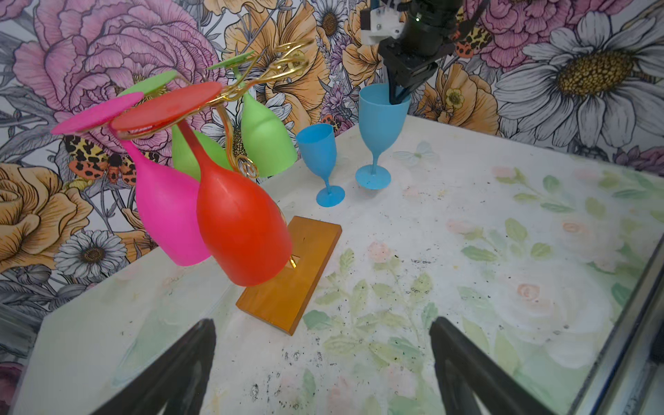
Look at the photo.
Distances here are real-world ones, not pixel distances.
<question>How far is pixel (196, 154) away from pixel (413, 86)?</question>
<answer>Straight line: 31.8 centimetres.</answer>
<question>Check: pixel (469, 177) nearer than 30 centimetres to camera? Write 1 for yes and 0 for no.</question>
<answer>0</answer>
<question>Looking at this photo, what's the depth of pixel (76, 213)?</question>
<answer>The camera is 52.0 centimetres from pixel (76, 213).</answer>
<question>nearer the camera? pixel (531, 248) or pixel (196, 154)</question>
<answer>pixel (196, 154)</answer>
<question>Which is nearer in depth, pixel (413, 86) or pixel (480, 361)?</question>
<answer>It's pixel (480, 361).</answer>
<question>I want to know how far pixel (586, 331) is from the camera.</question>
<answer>I'd estimate 29.3 centimetres.</answer>
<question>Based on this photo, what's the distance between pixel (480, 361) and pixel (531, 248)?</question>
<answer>~42.6 centimetres</answer>
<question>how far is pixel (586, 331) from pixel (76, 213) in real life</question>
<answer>approx 91.6 centimetres</answer>
